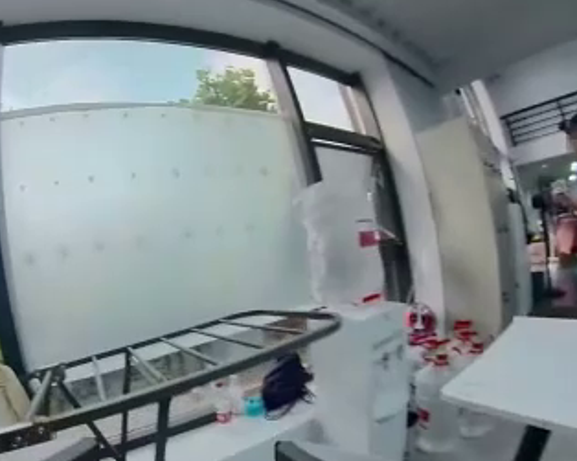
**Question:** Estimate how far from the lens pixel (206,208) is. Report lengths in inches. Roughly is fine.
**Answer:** approx. 53 inches

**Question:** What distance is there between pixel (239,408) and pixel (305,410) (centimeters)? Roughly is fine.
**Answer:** approx. 31 centimeters

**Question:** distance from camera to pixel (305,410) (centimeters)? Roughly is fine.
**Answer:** approx. 115 centimeters

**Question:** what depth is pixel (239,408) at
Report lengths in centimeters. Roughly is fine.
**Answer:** approx. 110 centimeters

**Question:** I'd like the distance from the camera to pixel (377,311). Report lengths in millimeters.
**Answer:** approx. 1040 millimeters

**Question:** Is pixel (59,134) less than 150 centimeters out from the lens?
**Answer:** yes

